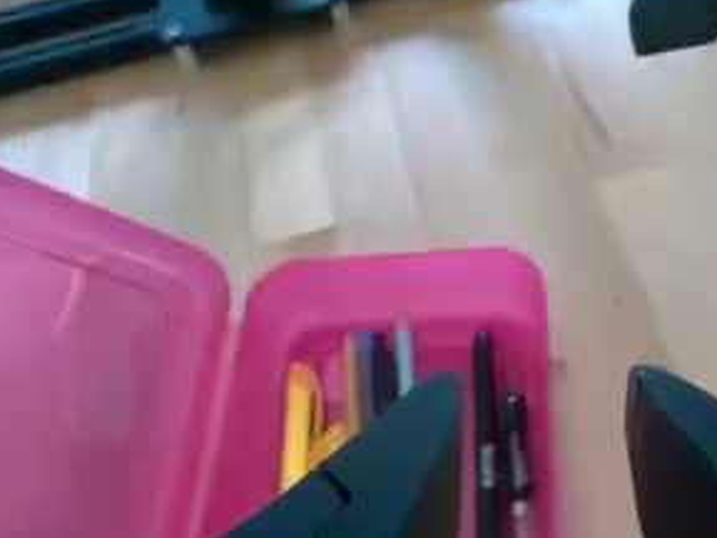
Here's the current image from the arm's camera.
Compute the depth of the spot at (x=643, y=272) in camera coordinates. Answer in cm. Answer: The depth is 38.0 cm.
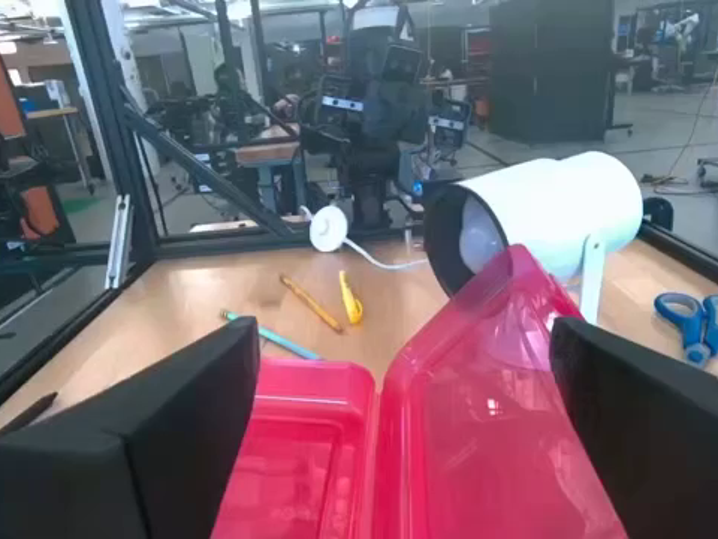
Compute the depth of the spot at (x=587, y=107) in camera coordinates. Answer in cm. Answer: The depth is 366.4 cm.
